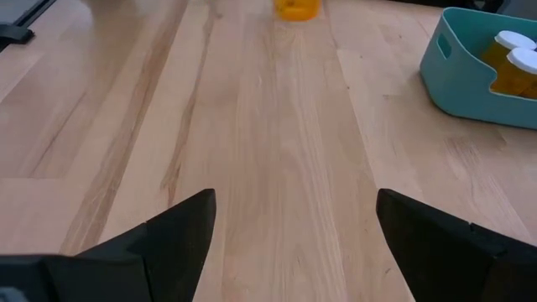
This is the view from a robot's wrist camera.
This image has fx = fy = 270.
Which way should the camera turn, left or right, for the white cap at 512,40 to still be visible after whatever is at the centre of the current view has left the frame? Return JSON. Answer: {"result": "right"}
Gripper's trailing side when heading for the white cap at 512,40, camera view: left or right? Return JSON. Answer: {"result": "left"}
